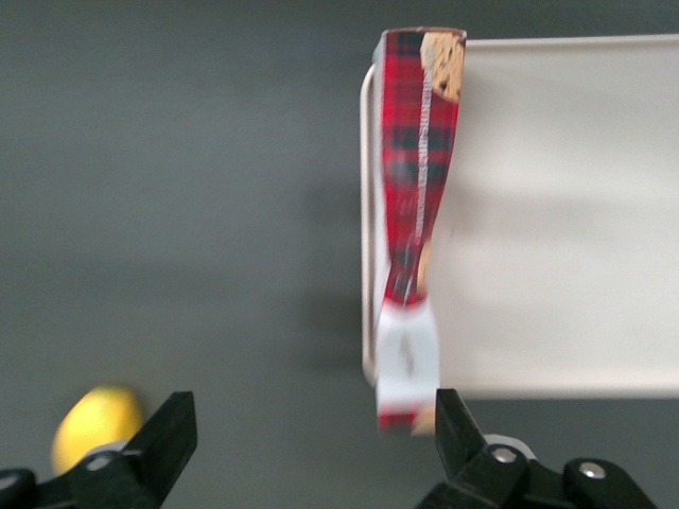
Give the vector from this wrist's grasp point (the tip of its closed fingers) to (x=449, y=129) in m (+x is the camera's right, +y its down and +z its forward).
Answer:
(0.070, -0.124, 0.061)

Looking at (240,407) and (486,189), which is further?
(240,407)

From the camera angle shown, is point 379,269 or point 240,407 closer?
point 379,269

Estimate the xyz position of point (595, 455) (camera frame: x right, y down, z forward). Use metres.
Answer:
(0.229, 0.177, 0.370)

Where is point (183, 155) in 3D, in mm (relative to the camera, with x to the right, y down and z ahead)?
(-126, -83, 324)

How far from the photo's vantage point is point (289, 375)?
0.366 meters

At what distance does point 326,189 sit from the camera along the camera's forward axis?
0.327 meters

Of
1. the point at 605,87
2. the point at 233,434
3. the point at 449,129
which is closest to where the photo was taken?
the point at 449,129

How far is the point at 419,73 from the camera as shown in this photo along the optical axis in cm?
21.3

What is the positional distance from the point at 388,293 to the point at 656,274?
0.237 meters

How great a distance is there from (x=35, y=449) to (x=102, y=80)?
1.130 ft

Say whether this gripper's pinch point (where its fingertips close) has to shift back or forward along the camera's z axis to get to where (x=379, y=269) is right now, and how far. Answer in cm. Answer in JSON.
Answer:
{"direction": "forward", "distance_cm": 14.8}

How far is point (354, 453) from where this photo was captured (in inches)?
15.14

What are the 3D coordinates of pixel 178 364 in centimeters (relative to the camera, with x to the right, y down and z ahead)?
(-14.6, 9.3, 36.5)

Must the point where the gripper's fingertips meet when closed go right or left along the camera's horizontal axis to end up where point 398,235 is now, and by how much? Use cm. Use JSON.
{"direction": "right", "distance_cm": 4.4}

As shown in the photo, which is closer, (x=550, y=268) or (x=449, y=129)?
(x=449, y=129)

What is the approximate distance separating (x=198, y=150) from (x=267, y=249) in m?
0.095

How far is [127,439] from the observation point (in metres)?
0.343

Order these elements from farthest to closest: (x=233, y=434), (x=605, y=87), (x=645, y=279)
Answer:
1. (x=233, y=434)
2. (x=645, y=279)
3. (x=605, y=87)

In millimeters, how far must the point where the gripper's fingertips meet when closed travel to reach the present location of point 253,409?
239

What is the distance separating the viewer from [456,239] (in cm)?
32.2

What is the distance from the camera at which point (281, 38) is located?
30.4 centimetres

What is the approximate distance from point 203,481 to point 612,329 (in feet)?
1.305

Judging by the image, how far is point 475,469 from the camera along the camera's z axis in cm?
9.8

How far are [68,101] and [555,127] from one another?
1.216 feet

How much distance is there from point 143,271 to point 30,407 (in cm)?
17.9

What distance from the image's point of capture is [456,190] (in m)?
0.313
